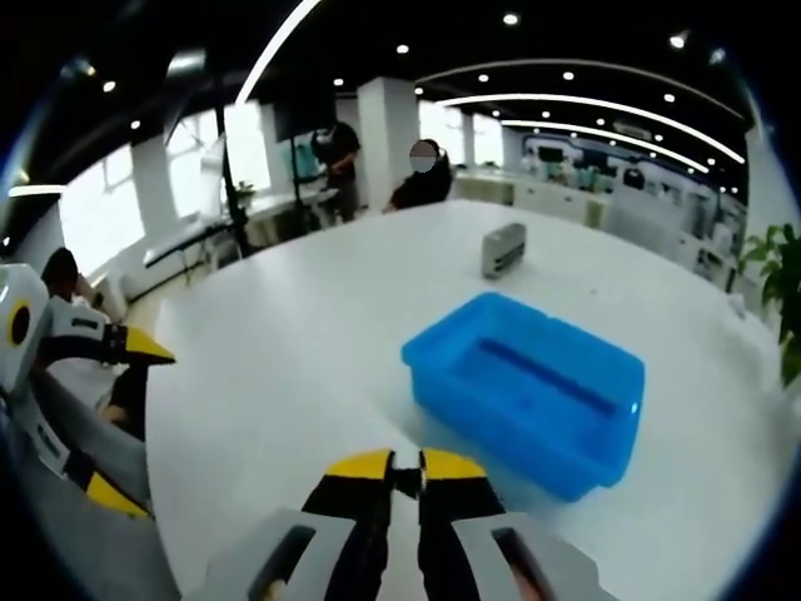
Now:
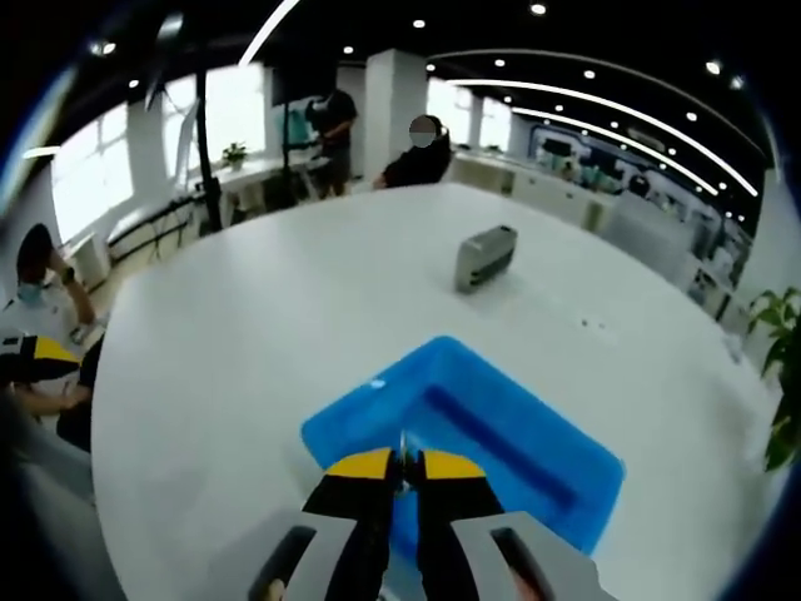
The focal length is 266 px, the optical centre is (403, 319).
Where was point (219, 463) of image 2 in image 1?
[301, 422]
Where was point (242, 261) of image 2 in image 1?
[286, 273]
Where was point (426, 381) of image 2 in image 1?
[477, 331]
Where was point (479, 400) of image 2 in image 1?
[524, 337]
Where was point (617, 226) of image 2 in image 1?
[618, 221]
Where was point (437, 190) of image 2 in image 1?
[446, 207]
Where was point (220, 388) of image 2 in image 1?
[293, 364]
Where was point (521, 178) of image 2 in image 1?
[520, 189]
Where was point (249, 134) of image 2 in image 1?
[255, 172]
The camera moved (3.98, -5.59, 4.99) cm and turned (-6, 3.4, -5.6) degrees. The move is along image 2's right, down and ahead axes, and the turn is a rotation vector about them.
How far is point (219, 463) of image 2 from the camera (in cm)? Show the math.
Same point in image 1: (301, 422)
Lens distortion: too large to triangulate
Estimated depth ≈ 14.4 cm
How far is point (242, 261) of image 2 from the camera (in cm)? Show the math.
Same point in image 1: (286, 273)
Lens distortion: too large to triangulate
Estimated depth ≈ 38.4 cm
